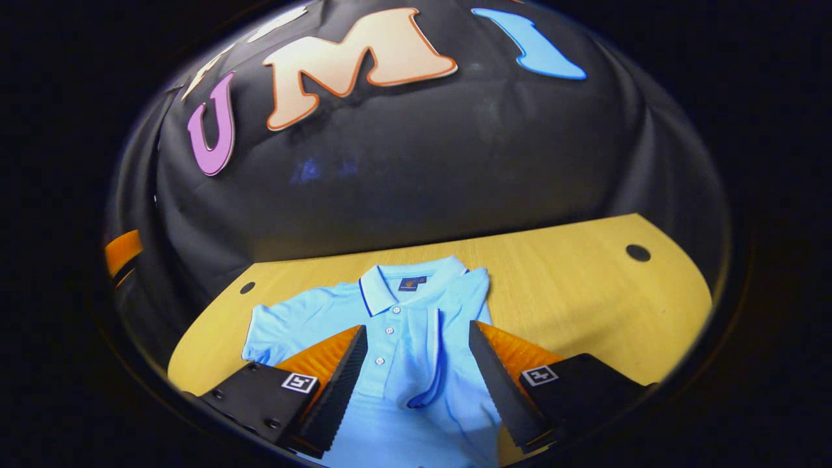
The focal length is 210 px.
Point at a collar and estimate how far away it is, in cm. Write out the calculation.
Position in the image: (446, 268)
Edge pixels: (362, 295), (458, 260)
Span in pixels = sqrt((458 - 362)^2 + (295 - 260)^2) = 102 px
Real span ≈ 15.6 cm
Depth = focal length * real span / span in pixels = 210 * 15.6 / 102 = 32.1 cm
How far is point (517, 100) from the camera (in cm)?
23.0
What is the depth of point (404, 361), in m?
0.177
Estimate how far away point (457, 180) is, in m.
0.319
